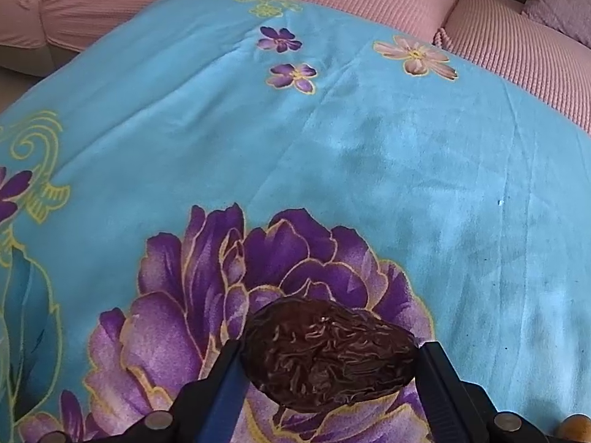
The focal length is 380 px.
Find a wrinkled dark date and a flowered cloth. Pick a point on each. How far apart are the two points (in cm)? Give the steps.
Wrinkled dark date: pixel (313, 355), depth ≈ 10.3 cm
Flowered cloth: pixel (81, 263), depth ≈ 16.3 cm
Difference in the image plane ≈ 12.4 cm
Depth difference = 16.3 − 10.3 = 6.0 cm
Distance = √(difference in the image plane² + depth difference²) = √(12.4² + 6.0²) = 13.8 cm
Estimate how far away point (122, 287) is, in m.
0.16
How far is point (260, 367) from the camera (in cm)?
10.3
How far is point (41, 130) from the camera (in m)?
0.19
